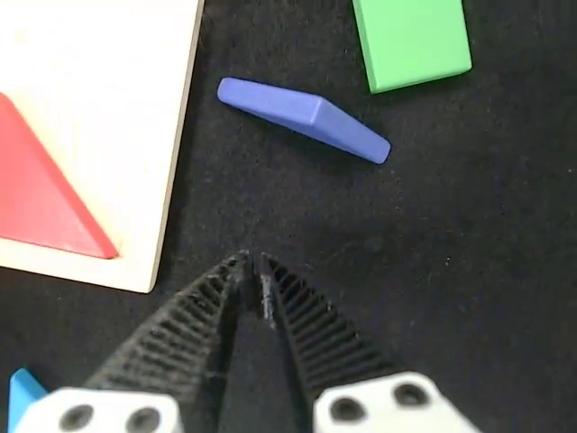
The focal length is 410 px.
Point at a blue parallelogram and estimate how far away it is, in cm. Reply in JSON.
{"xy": [302, 118], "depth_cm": 13.0}
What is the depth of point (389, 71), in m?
0.146
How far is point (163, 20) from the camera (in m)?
0.148
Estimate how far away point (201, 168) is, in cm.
15.5
